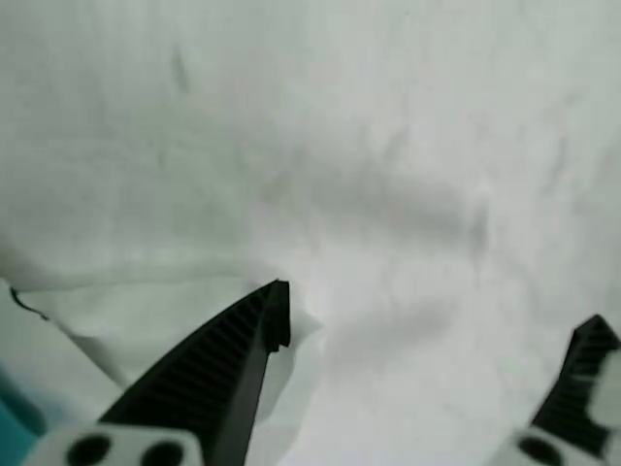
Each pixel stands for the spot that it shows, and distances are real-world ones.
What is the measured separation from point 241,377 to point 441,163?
0.275ft

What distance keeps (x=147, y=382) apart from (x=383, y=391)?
0.309ft

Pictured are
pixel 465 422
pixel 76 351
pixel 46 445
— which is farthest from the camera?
pixel 465 422

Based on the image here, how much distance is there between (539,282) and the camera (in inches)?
5.67

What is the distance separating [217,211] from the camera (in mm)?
137

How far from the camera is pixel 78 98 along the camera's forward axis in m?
0.127

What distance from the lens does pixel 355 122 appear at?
12.8 centimetres

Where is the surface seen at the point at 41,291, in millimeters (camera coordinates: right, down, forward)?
(-89, 19, 145)

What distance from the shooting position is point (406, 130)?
12.9cm

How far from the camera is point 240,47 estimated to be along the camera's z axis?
122 mm

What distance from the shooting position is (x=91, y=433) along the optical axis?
74mm

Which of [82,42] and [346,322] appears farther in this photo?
[346,322]

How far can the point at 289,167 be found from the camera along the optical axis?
0.133m

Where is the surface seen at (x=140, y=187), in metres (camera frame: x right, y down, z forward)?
(-0.052, -0.014, 0.135)

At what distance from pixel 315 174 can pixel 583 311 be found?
101 mm

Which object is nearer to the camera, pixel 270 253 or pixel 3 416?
pixel 3 416

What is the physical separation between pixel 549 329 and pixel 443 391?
42mm
